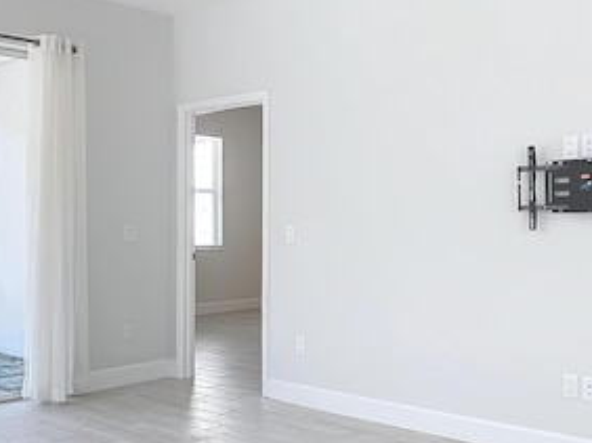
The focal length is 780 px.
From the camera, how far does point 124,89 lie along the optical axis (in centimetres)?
598

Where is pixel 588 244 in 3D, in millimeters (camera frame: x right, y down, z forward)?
(1498, 117, 4314)

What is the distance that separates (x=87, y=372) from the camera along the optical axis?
563 centimetres

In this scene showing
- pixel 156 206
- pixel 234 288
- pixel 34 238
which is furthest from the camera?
pixel 234 288

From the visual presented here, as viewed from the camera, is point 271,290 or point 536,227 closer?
point 536,227

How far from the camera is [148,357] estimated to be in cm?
613

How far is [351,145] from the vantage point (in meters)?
5.26

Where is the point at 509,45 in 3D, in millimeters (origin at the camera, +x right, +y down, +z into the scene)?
(1175, -992, 4584)

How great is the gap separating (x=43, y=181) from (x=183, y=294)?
1611mm

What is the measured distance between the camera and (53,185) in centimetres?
530

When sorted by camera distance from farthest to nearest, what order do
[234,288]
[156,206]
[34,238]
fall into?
[234,288], [156,206], [34,238]

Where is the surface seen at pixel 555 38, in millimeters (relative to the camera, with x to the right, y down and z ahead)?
(1369, -983, 4417)

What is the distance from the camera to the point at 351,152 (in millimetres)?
5263

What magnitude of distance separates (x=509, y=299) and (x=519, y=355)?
314 millimetres

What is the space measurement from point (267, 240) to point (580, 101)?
2.31 meters

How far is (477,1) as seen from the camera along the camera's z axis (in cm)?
468

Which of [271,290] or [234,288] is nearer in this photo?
[271,290]

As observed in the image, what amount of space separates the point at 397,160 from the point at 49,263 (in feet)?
8.02

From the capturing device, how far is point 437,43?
485 centimetres

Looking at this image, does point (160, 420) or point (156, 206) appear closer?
point (160, 420)

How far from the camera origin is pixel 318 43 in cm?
542

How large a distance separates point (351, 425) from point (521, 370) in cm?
110

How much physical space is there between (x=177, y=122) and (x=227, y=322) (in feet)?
13.0
